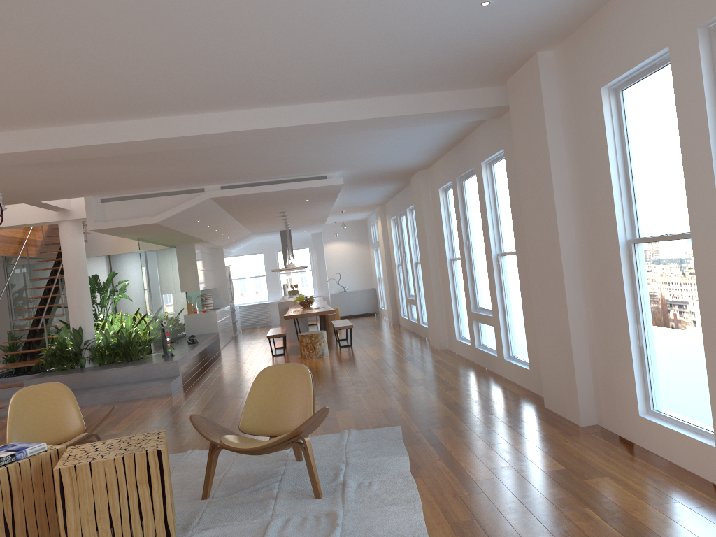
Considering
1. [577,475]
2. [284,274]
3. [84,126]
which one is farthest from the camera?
[284,274]

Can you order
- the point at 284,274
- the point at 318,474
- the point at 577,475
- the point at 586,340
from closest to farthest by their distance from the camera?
the point at 577,475
the point at 318,474
the point at 586,340
the point at 284,274

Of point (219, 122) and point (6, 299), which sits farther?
point (6, 299)

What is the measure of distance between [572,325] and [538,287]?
58 centimetres

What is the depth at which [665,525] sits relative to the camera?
2.90 metres

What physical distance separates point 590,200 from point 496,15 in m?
1.42

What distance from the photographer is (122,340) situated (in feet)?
30.1

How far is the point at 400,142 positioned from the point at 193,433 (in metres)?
3.77

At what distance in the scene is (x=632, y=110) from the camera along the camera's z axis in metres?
3.88

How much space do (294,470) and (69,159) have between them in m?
3.42

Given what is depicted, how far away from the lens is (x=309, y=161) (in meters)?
7.44

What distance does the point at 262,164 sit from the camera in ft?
24.0

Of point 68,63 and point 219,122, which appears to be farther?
point 219,122

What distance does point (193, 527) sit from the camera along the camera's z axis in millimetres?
3495

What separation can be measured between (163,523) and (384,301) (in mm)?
12861

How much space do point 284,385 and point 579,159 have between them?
264 cm

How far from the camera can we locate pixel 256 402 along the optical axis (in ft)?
14.3

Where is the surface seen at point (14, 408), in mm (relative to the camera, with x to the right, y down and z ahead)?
(-2638, 1076, 4760)

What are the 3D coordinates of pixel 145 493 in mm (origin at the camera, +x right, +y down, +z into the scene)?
(-1130, 1201, 3302)

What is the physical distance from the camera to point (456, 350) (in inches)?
346

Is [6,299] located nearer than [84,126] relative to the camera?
No

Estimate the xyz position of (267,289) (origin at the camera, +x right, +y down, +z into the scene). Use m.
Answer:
(-2.66, 0.63, 18.25)

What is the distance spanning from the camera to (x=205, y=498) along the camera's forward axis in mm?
3943
